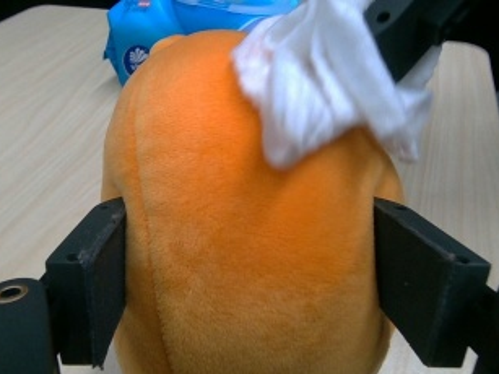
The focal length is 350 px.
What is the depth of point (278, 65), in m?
0.088
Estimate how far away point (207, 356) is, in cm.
6.9
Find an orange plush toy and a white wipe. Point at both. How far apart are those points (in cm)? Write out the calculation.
Orange plush toy: pixel (246, 244), depth ≈ 7.2 cm
White wipe: pixel (325, 90), depth ≈ 8.4 cm
Offset across the image ≈ 4.1 cm
Depth offset = 8.4 - 7.2 = 1.2 cm
Distance = √(offset across the image² + depth offset²) = √(4.1² + 1.2²) = 4.3 cm
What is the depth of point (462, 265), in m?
0.062
